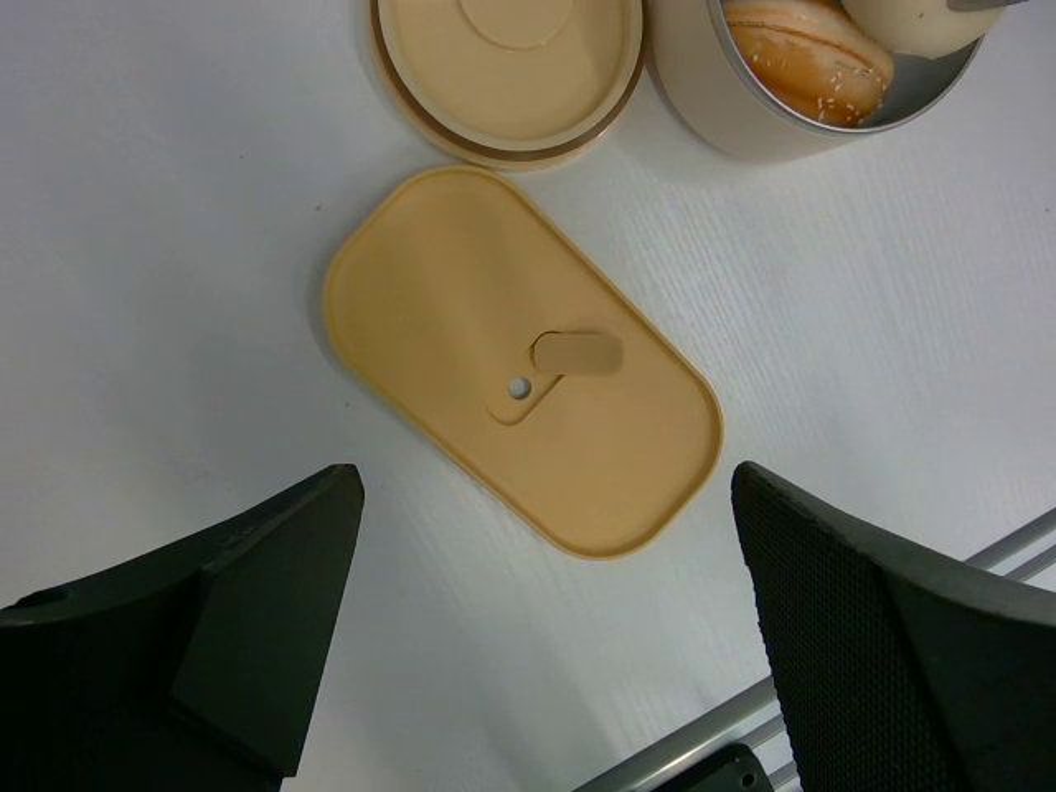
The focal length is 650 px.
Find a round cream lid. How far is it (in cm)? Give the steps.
Location: (512, 83)
Endpoints: (388, 84), (634, 84)
Size in pixels = 634 - 388 = 246 px
Real size: about 10.1 cm
Distance from the camera = focal length * real size / size in pixels = 650 * 10.1 / 246 = 26.7 cm
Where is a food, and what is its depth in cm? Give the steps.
Location: (926, 28)
Endpoints: (862, 28), (989, 28)
Size in pixels = 989 - 862 = 127 px
Real size: about 4.2 cm
Distance from the camera = focal length * real size / size in pixels = 650 * 4.2 / 127 = 21.5 cm
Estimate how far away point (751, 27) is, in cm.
23.1
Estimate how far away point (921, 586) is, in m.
0.079
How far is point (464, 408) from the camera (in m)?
0.279
